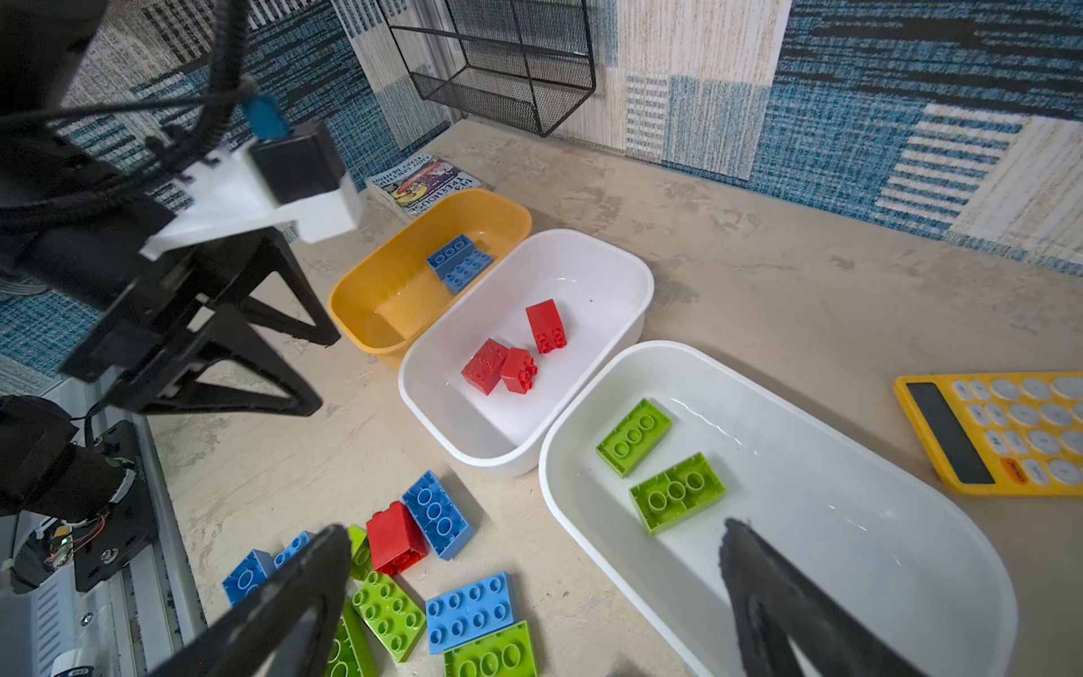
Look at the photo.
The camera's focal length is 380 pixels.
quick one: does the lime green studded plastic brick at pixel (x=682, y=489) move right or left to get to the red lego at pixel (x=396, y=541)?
left
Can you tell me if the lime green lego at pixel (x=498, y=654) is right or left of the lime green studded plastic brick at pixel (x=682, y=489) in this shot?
left
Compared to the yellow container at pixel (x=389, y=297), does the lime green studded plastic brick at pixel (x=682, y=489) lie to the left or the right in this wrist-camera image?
right
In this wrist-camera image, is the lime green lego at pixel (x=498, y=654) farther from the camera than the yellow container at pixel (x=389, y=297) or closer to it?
closer
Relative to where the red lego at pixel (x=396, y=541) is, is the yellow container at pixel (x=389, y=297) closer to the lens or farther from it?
farther
